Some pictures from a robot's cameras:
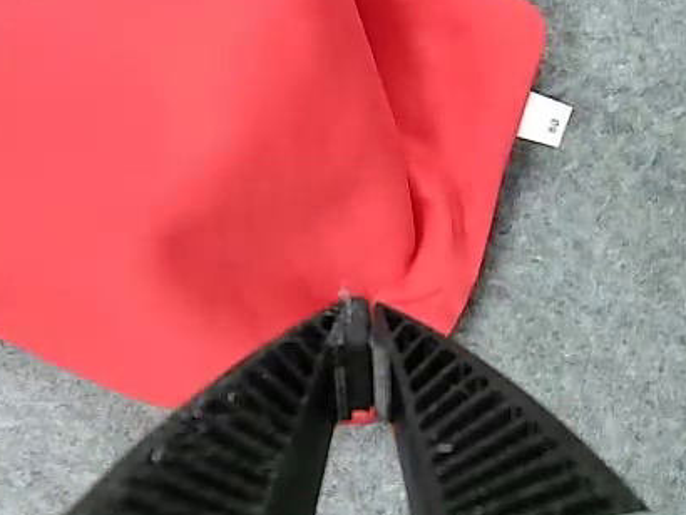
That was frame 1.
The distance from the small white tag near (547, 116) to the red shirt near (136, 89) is 128 mm.
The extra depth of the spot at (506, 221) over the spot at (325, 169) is 60 mm.
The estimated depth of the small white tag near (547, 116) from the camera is 240 mm.
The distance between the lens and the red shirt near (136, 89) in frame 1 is 188 mm.
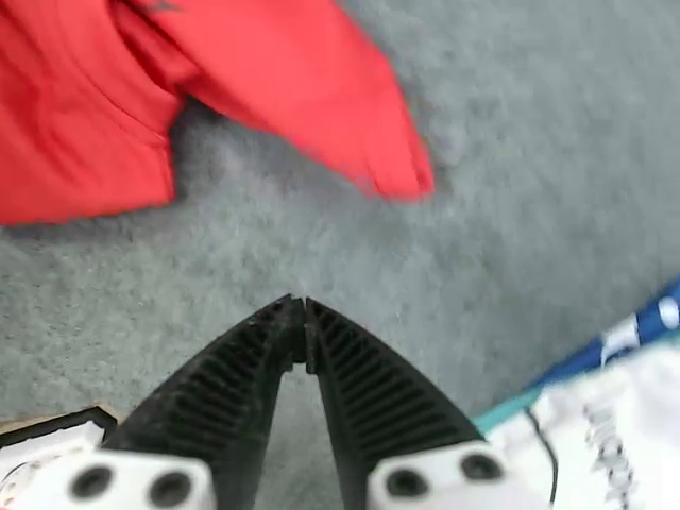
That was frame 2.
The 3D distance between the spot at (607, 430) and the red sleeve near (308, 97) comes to 217 mm.
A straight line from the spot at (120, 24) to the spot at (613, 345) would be 288 mm long.
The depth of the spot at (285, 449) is 270 mm.
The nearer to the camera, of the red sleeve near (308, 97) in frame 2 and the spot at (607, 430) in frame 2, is the red sleeve near (308, 97) in frame 2.
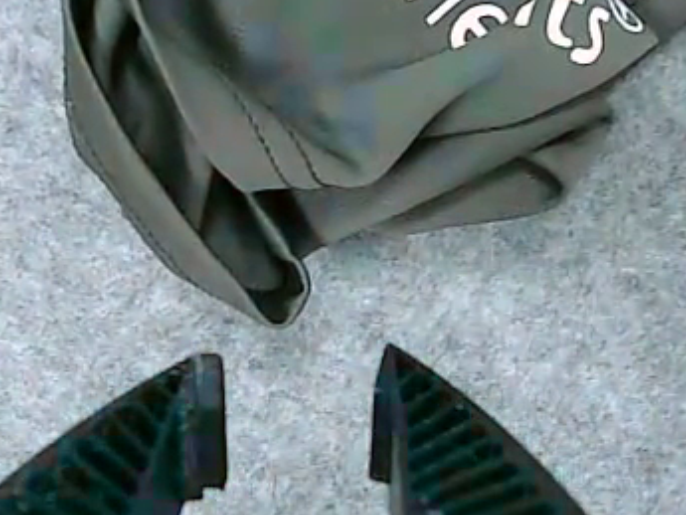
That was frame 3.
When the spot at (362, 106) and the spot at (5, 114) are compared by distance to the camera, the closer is the spot at (362, 106).
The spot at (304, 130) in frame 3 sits 185 mm from the camera.
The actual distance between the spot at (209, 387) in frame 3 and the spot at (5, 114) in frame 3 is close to 142 mm.
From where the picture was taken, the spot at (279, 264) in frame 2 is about 245 mm away.
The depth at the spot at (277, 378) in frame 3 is 259 mm.
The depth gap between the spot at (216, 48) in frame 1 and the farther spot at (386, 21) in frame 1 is 36 mm.
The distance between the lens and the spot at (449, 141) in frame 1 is 241 mm.
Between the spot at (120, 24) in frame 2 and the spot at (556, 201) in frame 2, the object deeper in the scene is the spot at (556, 201) in frame 2.
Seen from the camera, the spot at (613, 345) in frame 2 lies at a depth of 265 mm.
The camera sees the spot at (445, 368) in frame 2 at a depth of 271 mm.
